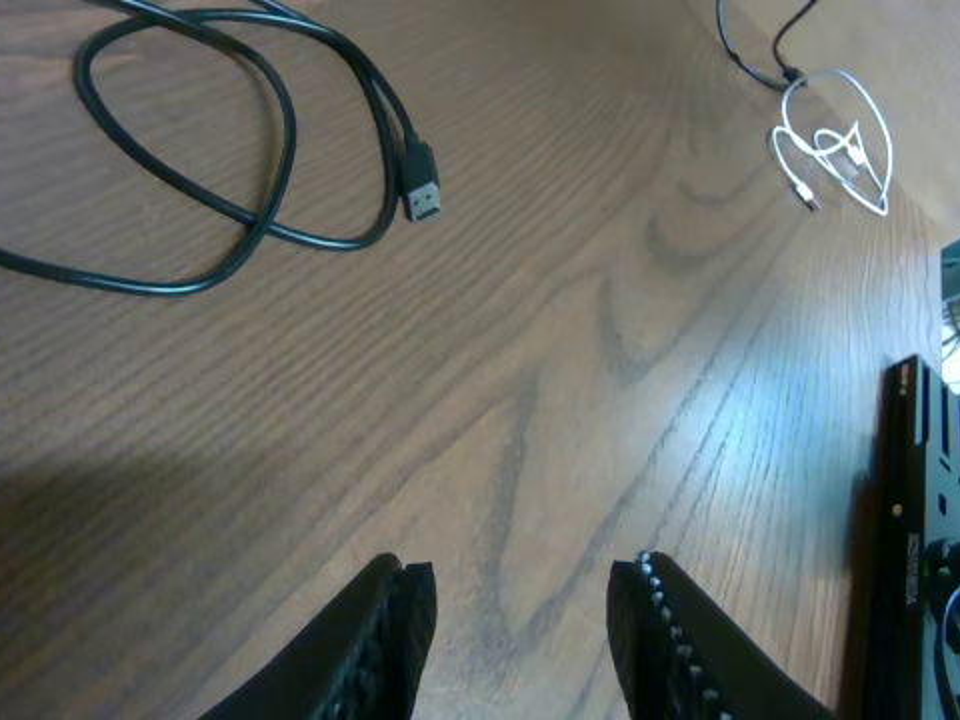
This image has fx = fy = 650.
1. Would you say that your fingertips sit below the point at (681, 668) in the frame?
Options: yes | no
no
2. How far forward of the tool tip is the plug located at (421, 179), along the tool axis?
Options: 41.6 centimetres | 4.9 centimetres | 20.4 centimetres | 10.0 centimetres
20.4 centimetres
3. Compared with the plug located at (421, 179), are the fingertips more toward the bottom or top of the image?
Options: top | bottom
bottom
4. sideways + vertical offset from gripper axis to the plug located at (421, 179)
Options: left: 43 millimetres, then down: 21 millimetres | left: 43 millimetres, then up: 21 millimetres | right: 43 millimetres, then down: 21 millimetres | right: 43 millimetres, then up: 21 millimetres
left: 43 millimetres, then up: 21 millimetres
